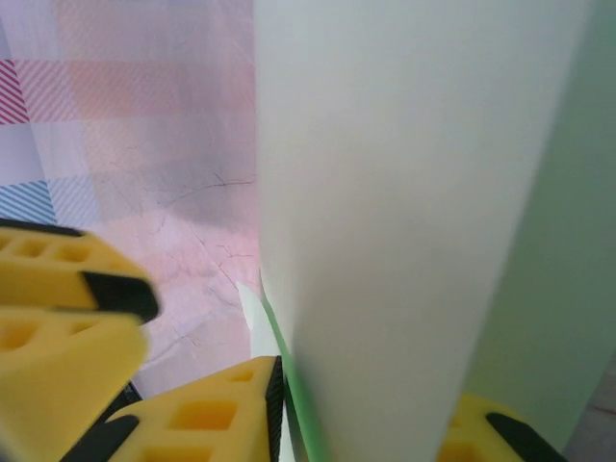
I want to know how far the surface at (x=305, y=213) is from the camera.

8.9cm

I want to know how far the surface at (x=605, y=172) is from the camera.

5.4cm

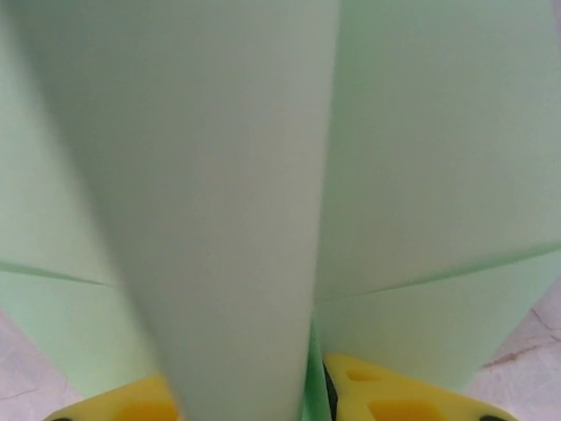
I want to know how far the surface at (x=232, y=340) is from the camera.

8.7cm

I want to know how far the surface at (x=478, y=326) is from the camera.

8.3cm

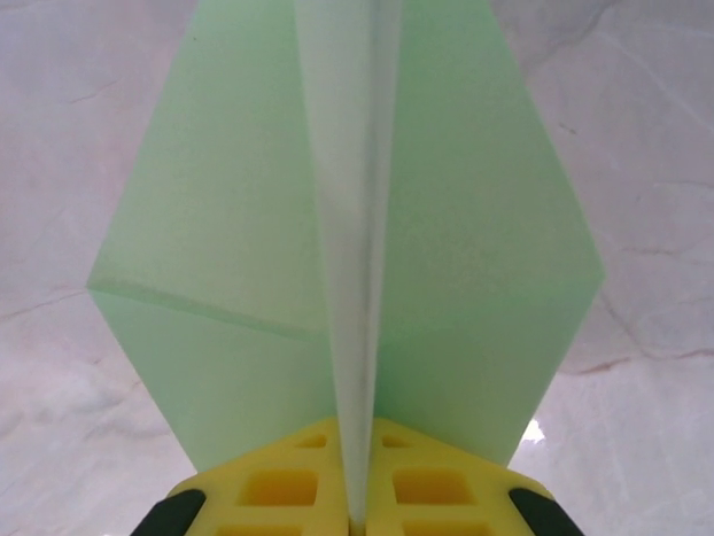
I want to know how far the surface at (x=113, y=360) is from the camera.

14.2cm

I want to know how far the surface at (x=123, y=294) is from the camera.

8.0cm

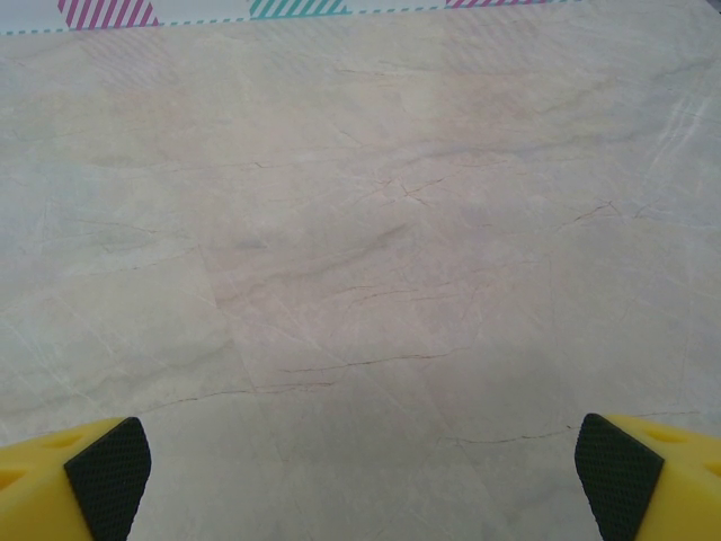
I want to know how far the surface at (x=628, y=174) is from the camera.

22.9cm

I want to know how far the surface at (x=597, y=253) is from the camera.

19.9cm

